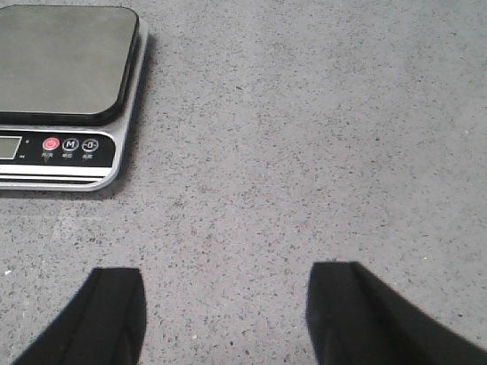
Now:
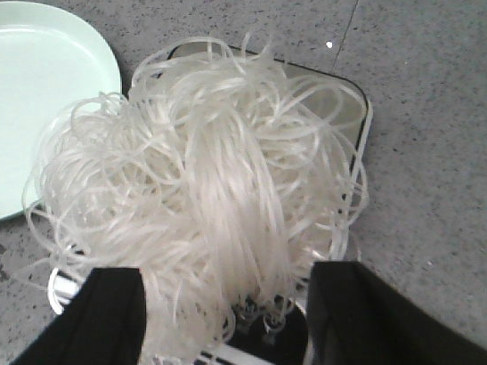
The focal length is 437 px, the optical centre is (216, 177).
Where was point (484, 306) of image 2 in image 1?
[246, 118]
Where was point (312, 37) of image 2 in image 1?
[108, 3]
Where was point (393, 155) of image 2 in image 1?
[174, 55]
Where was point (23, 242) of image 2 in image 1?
out of view
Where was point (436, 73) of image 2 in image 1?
[199, 6]
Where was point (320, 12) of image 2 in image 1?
out of view
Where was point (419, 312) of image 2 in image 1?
on the gripper
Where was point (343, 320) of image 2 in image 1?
on the gripper
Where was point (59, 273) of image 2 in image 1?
out of view
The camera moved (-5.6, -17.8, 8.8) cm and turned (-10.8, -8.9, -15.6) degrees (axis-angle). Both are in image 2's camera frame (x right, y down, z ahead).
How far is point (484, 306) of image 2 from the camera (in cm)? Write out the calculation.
In image 1: (246, 118)
Lens distortion: small
Corrected for the turn = (246, 118) rotated by (10.8, 8.9, 15.6) degrees = (345, 50)
Disparity in y = 50 − 306 = -256 px
Pixels from centre = 50 − 177 = -127 px
Depth = (focal length × move down − pixels from centre × move ahead) / disparity = (437 × (-17.8) − (-127) × 8.8) / (-256) = (-7778.6 − (-1117.6)) / (-256) = -6661 / (-256) = 26.0 cm
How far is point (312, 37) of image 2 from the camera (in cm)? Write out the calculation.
In image 1: (108, 3)
Lens distortion: small
Corrected for the turn = (108, 3) rotated by (10.8, 8.9, 15.6) degrees = (236, -112)
Disparity in y = -112 − 37 = -149 px
Pixels from centre = -112 − 177 = -289 px
Depth = (focal length × move down − pixels from centre × move ahead) / disparity = (437 × (-17.8) − (-289) × 8.8) / (-149) = (-7778.6 − (-2543.2)) / (-149) = -5235.4 / (-149) = 35.1 cm
